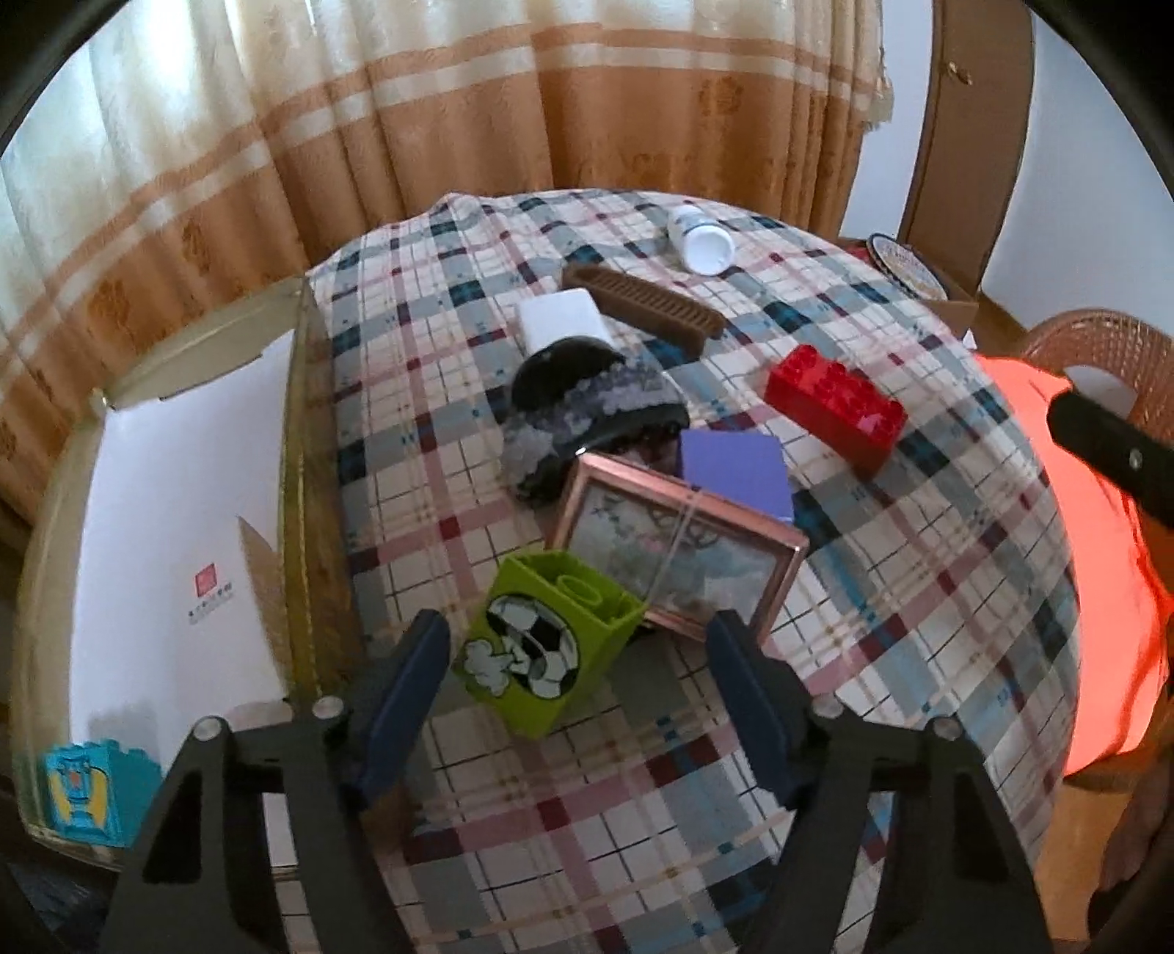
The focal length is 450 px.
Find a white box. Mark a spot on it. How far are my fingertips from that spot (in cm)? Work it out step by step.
Where the fingertips would meet: pixel (573, 618), depth ≈ 13.1 cm
White box: pixel (563, 318), depth ≈ 19.6 cm
Forward = object depth - fingertip depth = 19.6 - 13.1 = 6.5 cm
Right of the fingertips ≈ -0.5 cm
Down from the fingertips ≈ -12.0 cm
Straight-line distance = √(forward² + right² + down²) = √(6.5² + (-0.5)² + (-12.0)²) = 13.7 cm
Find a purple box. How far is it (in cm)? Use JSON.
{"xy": [734, 472], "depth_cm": 14.5}
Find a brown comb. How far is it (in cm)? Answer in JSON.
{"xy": [646, 301], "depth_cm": 21.6}
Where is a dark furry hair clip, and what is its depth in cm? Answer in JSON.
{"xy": [593, 413], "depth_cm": 15.3}
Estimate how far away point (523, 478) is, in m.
0.15
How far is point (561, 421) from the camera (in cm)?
15.1
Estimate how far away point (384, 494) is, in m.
0.18
